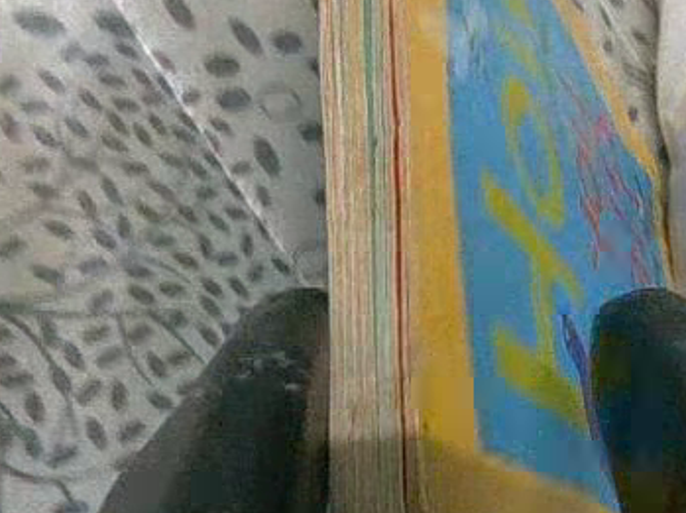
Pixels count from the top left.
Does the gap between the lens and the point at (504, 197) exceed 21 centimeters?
No.
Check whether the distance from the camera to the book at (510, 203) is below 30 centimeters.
Yes.
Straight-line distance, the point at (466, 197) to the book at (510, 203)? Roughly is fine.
About 2 centimeters.
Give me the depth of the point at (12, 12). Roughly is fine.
About 14 centimeters.
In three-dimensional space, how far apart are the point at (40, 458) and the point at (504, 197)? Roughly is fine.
About 8 centimeters.
